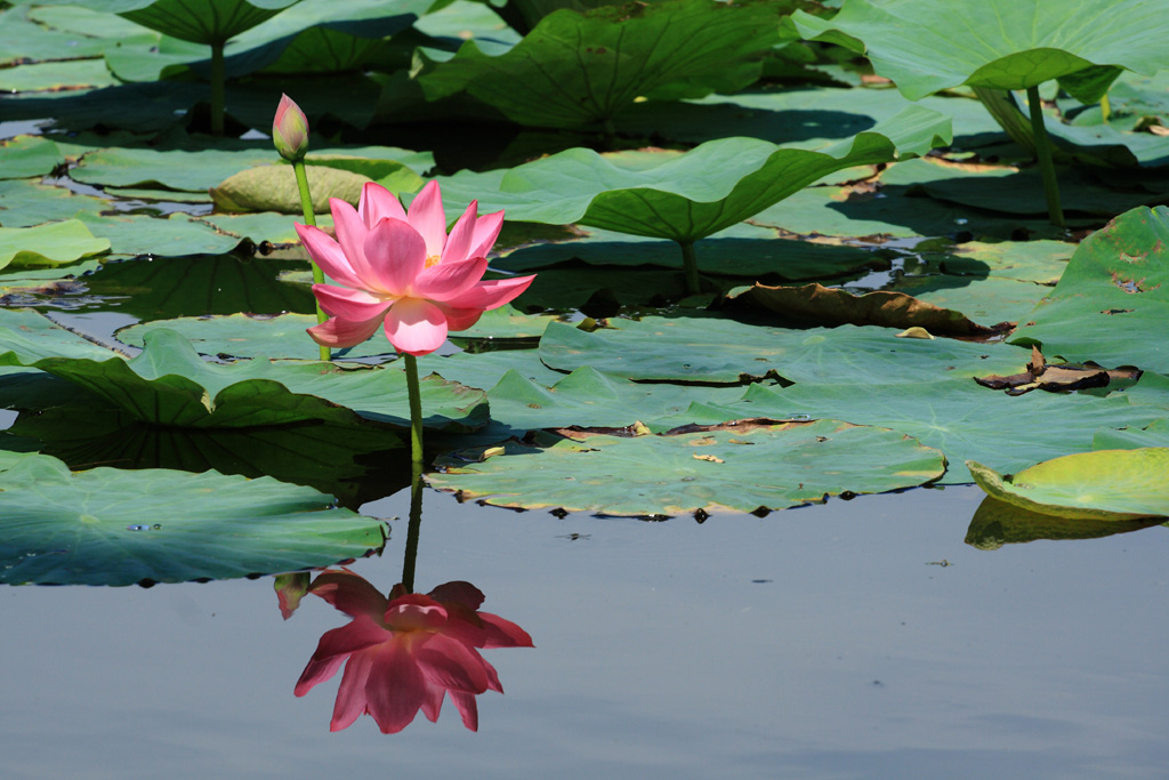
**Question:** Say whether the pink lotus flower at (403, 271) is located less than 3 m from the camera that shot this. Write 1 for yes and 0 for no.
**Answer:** 1

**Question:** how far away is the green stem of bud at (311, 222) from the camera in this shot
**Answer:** Depth: 1.62 m.

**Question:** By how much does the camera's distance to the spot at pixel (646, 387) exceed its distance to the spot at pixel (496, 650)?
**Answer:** It's 0.47 m deeper.

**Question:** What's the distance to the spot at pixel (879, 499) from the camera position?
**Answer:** That's 1.45 m.

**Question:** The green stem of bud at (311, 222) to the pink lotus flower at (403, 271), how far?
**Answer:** 0.27 m or so.

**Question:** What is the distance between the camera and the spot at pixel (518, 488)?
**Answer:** That's 1.42 m.

